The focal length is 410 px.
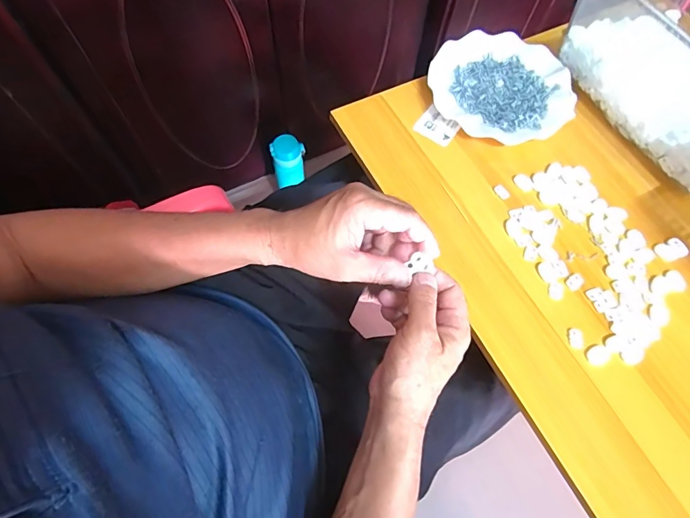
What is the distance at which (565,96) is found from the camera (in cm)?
53.3

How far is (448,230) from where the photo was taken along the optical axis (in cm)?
48.2

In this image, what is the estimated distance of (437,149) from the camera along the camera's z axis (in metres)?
0.519

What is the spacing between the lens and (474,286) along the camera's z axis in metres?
0.456

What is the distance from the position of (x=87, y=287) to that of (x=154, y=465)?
186mm

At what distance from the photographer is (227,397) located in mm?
294

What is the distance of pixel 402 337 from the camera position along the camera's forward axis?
323 mm

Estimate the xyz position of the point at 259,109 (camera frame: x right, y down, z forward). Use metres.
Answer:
(-0.182, -0.318, 0.875)

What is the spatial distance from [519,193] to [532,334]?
0.554 feet

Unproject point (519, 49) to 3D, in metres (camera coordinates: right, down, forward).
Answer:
(0.240, -0.288, 0.565)

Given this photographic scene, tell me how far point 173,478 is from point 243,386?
0.080 m

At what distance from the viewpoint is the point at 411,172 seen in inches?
20.02

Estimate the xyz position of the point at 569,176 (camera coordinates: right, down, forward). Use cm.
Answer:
(27.2, -10.1, 50.0)

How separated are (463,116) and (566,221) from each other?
0.602ft

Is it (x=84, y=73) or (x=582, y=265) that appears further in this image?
(x=84, y=73)

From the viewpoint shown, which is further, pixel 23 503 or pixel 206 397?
pixel 206 397

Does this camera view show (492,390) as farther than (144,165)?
No

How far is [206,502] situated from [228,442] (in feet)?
0.120

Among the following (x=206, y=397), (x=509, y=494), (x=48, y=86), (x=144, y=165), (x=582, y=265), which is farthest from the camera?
(x=509, y=494)

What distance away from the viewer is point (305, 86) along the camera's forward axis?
857 millimetres

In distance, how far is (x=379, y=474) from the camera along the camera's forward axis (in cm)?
30.7

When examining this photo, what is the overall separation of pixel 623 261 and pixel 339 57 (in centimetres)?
62.9

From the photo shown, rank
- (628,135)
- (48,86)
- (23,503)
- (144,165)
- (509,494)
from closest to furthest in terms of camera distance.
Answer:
(23,503) → (628,135) → (48,86) → (144,165) → (509,494)
